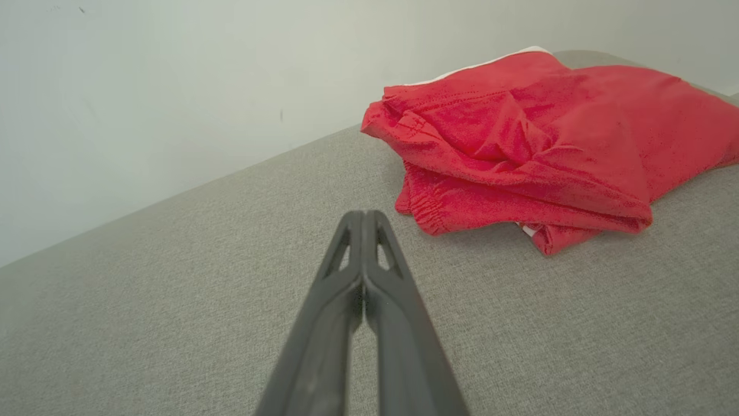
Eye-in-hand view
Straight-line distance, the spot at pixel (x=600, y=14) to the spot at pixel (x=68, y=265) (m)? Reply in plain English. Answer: The distance is about 0.810 m.
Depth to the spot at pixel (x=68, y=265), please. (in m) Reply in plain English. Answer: Estimated at 0.417 m.
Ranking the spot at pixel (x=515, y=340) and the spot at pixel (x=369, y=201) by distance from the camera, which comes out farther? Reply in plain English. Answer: It would be the spot at pixel (x=369, y=201).
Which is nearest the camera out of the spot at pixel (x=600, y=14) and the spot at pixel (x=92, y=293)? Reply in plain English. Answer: the spot at pixel (x=92, y=293)
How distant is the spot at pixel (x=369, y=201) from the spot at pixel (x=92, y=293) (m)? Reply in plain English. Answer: 0.272 m
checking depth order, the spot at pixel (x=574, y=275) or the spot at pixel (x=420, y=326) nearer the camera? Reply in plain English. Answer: The spot at pixel (x=420, y=326) is nearer.
